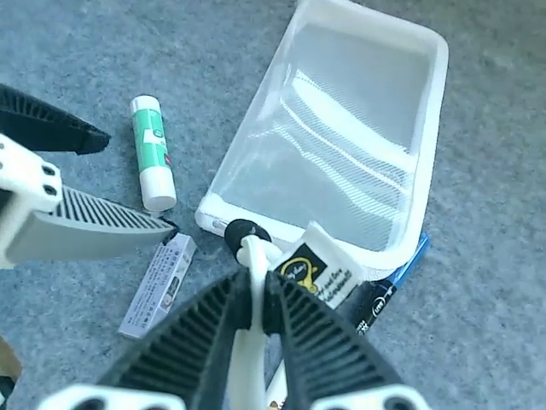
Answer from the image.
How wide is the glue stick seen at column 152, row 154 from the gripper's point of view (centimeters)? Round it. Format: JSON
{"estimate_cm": 2}
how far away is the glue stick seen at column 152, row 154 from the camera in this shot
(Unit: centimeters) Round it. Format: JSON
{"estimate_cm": 25}
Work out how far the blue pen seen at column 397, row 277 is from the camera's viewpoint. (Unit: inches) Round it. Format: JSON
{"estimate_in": 9}
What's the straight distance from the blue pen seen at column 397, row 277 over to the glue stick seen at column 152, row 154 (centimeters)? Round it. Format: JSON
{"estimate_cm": 17}
